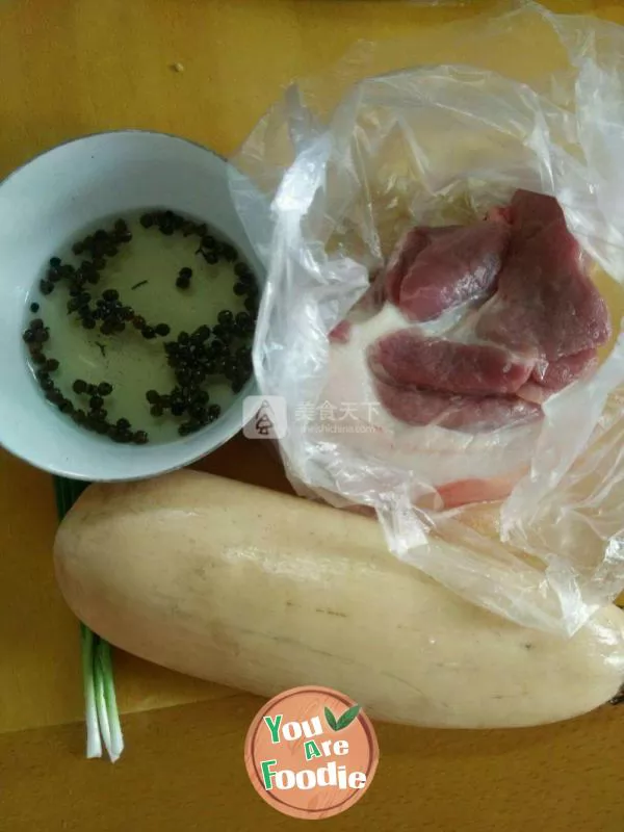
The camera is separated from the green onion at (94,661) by 53.8 centimetres.
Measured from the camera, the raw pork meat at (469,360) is 51.7 centimetres away.
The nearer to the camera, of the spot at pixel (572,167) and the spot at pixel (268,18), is the spot at pixel (572,167).
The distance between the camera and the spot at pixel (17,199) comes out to 51.8 centimetres.
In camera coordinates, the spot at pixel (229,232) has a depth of 55.2 centimetres.
